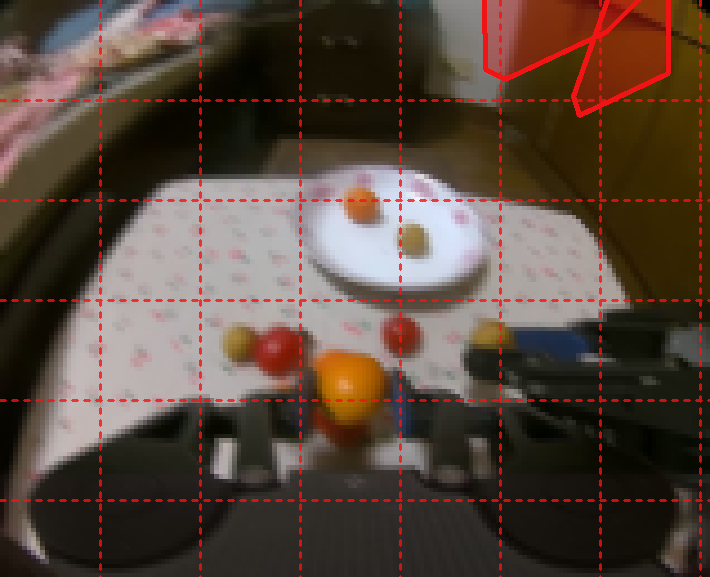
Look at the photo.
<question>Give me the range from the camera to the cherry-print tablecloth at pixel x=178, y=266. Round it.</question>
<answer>About 28 cm from the camera.</answer>
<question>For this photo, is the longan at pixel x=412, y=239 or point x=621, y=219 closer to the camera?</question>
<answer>The longan at pixel x=412, y=239 sits closer.</answer>
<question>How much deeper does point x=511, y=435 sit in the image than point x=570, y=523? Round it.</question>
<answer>3 cm more distance.</answer>
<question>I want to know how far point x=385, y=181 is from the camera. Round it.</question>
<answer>It's roughly 36 cm from the lens.</answer>
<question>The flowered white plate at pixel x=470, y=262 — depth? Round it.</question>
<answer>I'd estimate 27 cm.</answer>
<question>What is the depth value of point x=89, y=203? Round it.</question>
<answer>Its depth is about 27 cm.</answer>
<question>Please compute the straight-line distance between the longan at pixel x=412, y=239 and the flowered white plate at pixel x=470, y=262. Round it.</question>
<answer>The distance is about 6 cm.</answer>
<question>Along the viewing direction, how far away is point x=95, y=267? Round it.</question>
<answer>It's about 27 cm away.</answer>
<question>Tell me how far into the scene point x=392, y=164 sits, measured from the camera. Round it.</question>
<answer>The depth is 46 cm.</answer>
